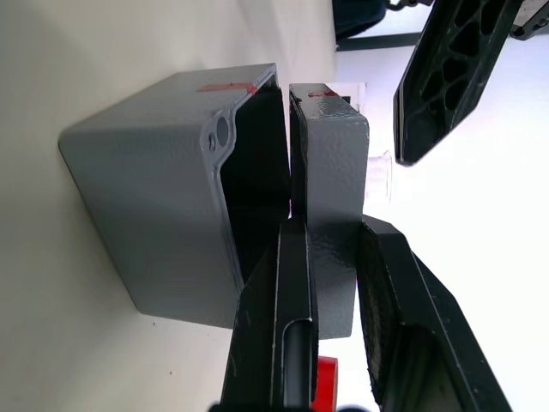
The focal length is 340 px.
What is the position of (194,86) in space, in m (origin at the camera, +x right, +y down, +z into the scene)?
(-0.025, -0.037, 0.105)

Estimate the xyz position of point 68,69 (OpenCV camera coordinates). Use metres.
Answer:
(-0.054, -0.035, 0.087)

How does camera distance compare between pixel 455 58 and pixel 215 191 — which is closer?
pixel 215 191

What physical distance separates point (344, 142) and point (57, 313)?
0.084 meters

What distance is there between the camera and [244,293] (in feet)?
0.221

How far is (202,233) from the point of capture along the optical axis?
8.5 centimetres

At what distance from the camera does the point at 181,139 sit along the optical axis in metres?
0.072

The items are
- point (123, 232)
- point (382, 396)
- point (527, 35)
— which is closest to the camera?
point (382, 396)

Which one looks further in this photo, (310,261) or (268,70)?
(268,70)

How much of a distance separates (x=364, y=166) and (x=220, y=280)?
4.9 cm

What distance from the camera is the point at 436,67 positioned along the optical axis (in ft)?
0.366

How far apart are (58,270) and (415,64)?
0.418 ft

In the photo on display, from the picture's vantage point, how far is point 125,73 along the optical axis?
10.6cm

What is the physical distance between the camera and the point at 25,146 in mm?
75

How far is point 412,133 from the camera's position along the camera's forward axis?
0.117m

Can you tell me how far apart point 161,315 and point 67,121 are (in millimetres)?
66

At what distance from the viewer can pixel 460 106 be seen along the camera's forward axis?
0.378 ft

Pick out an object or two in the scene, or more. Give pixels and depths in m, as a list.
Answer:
- grey box [164, 196]: 0.081 m
